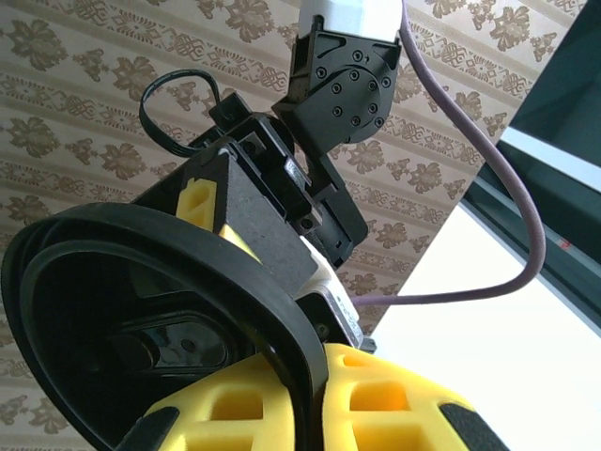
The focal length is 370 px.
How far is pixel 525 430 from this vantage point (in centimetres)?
117.9

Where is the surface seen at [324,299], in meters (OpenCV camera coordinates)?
(0.011, 0.038, 0.190)

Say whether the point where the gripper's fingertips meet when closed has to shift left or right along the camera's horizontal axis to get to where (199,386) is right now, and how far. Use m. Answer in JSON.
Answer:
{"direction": "left", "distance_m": 0.021}

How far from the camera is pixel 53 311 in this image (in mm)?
98

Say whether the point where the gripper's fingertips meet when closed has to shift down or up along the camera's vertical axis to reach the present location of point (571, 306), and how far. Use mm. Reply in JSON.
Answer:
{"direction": "down", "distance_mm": 312}

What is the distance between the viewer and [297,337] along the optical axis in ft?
0.23

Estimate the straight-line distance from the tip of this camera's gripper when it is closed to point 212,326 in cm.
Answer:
2.6

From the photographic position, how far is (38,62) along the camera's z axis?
1.719ft

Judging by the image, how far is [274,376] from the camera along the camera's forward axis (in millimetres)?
74

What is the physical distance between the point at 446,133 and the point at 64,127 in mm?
658

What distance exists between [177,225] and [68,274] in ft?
0.15

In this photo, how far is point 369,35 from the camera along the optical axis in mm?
215

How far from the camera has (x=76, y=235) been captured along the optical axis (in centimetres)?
7.6

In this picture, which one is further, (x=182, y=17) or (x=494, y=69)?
(x=494, y=69)

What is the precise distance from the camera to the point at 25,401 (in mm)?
571

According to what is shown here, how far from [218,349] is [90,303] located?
4.1cm

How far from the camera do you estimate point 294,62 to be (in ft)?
0.81

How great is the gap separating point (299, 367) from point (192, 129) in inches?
23.54

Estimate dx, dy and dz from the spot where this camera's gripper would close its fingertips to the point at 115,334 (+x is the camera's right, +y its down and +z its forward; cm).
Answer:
(-5.7, -0.3, 1.5)

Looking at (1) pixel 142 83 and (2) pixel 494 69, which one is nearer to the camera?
(1) pixel 142 83

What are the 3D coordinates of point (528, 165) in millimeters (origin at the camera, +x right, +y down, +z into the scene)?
(1616, -426, 2610)

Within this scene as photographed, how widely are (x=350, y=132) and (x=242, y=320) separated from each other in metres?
0.18

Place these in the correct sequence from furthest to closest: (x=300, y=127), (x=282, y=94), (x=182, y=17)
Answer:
(x=282, y=94), (x=182, y=17), (x=300, y=127)

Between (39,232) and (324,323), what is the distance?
0.14 metres

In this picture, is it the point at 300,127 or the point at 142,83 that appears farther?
the point at 142,83

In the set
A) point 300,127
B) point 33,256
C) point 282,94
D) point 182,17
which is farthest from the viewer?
point 282,94

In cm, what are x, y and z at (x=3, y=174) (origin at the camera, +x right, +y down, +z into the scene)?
(-49.5, -8.4, 59.8)
